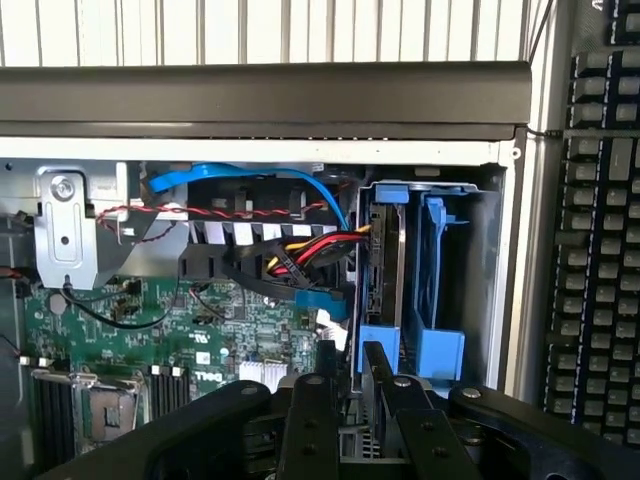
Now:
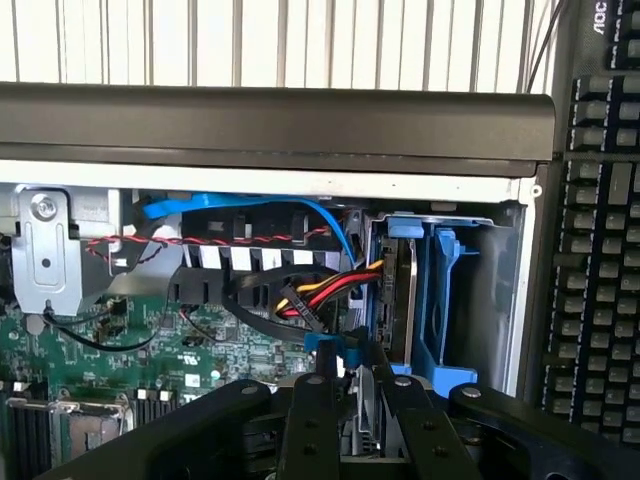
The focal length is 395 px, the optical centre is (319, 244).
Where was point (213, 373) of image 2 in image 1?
[222, 351]
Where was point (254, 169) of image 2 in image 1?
[248, 140]
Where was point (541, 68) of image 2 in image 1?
[541, 44]
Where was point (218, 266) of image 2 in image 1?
[222, 242]
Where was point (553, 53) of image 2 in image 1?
[553, 30]
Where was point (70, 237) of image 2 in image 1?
[86, 216]
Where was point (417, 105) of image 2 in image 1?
[401, 75]
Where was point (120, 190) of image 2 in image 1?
[127, 163]
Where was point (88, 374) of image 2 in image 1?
[106, 352]
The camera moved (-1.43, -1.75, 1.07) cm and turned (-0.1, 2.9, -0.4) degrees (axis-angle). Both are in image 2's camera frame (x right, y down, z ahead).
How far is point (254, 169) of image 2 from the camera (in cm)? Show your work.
Match in image 1: (248, 140)
Lens distortion: small
Without the rotation = (248, 140) rotated by (0.1, -2.9, 0.4) degrees = (228, 138)
Parallax in y = 138 − 169 = -31 px
Pixels from centre = 138 − 244 = -106 px
Depth = (focal length × move down − pixels from centre × move ahead) / parallax = (395 × (-1.75) − (-106) × 1.07) / (-31) = (-691.25 − (-113.42)) / (-31) = -577.83 / (-31) = 18.6 cm
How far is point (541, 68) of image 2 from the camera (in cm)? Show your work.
Match in image 1: (541, 44)
Lens distortion: small
Without the rotation = (541, 44) rotated by (0.1, -2.9, 0.4) degrees = (517, 50)
Parallax in x = 517 − 541 = -24 px
Pixels from centre = 517 − 319 = 198 px
Depth = (focal length × move right − pixels from centre × move ahead) / parallax = (395 × (-1.43) − 198 × 1.07) / (-24) = (-564.85 − 211.86) / (-24) = -776.71 / (-24) = 32.4 cm
